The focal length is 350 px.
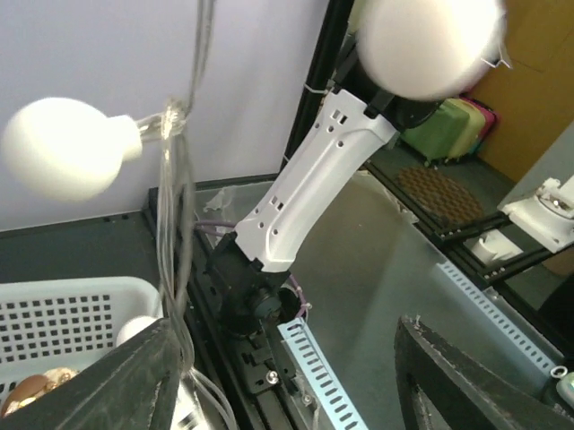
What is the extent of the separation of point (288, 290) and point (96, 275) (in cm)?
27.8

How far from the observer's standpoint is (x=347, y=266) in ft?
2.068

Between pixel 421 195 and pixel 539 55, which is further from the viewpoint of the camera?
pixel 539 55

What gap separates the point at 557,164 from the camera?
8.032ft

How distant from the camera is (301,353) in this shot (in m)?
0.478

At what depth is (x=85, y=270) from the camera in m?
0.492

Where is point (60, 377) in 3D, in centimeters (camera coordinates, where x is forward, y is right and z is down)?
(36.3, -23.8, 16.8)

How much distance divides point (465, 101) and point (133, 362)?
3.300 metres

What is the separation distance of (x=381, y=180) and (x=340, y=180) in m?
0.581

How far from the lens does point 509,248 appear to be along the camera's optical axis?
788 mm

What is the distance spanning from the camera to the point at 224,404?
411 millimetres

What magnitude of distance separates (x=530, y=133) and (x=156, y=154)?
301.1cm

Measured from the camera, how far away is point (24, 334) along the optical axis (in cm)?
35.6

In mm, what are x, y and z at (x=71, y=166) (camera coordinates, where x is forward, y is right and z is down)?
(234, -146, -34)

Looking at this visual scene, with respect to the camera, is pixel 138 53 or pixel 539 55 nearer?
pixel 138 53

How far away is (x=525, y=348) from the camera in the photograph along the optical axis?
0.587 metres

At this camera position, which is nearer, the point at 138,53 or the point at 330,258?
the point at 138,53
